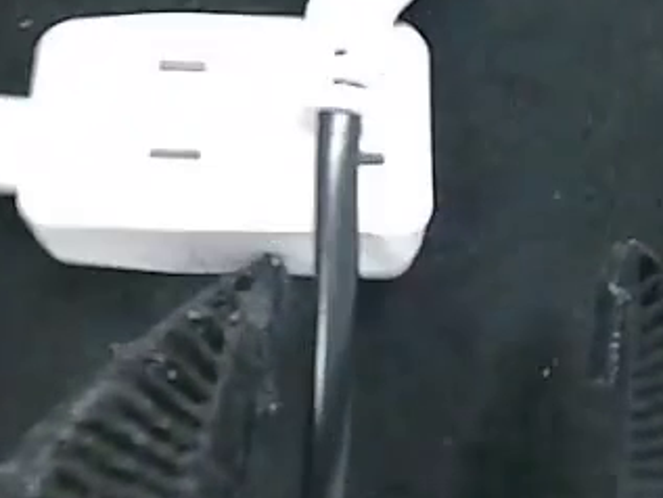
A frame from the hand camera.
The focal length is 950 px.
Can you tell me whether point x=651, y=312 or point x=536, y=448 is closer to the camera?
Point x=651, y=312 is in front.
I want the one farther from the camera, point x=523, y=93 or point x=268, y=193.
Point x=523, y=93, it's more distant.
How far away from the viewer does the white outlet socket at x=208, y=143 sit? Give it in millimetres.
Around 120 millimetres.
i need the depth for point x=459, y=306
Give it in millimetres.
Close to 147 millimetres.
